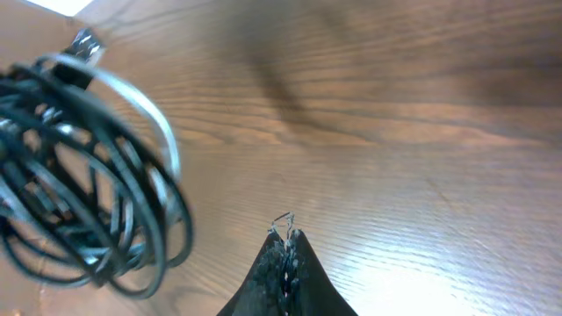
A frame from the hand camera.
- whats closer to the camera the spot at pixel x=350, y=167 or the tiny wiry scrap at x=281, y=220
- That's the spot at pixel x=350, y=167.
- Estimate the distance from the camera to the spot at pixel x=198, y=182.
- Roughly 37.4 centimeters.
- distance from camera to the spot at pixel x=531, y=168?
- Looks like 17.5 centimeters.
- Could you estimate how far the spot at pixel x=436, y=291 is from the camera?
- It's roughly 20.1 centimeters from the lens.
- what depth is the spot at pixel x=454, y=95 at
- 20.3 centimeters, roughly.
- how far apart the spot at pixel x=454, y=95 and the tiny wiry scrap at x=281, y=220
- That's roughly 18.6 centimeters.
